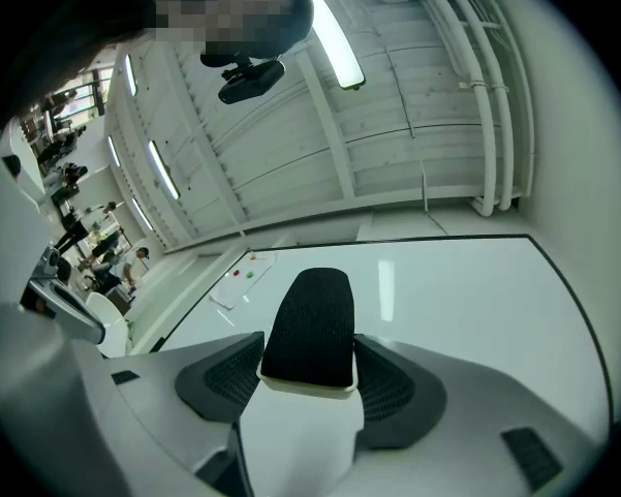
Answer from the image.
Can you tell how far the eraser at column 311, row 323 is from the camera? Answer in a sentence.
From the viewpoint of this photo, the eraser at column 311, row 323 is 97mm away.
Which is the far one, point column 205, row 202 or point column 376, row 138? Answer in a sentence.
Measured from the camera, the farther of point column 205, row 202 and point column 376, row 138 is point column 205, row 202.
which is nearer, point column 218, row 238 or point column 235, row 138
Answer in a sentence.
Looking at point column 218, row 238 and point column 235, row 138, the camera sits closer to point column 235, row 138.
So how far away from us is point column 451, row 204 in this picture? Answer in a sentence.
The estimated depth of point column 451, row 204 from the camera is 1182mm.
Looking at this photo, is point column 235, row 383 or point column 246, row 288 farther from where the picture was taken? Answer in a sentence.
Out of point column 235, row 383 and point column 246, row 288, the one further from the camera is point column 246, row 288.
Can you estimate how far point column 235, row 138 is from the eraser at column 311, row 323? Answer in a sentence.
From the eraser at column 311, row 323 to point column 235, row 138 it is 2304mm.
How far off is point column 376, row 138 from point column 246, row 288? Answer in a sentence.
The straight-line distance between point column 246, row 288 and point column 376, row 138 is 1554mm.
